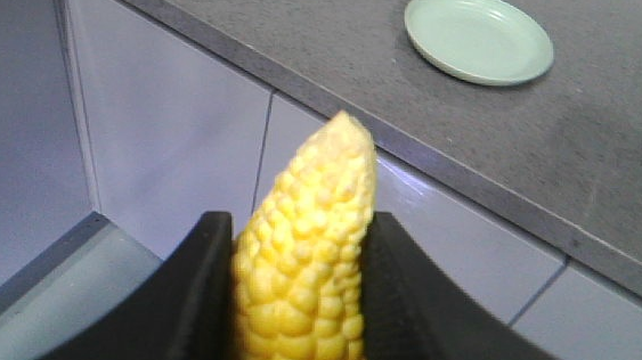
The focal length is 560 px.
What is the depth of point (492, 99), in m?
0.704
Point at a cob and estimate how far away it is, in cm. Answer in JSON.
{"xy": [295, 333], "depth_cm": 9.3}
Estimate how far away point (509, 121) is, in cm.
67.9
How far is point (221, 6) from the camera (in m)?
0.761
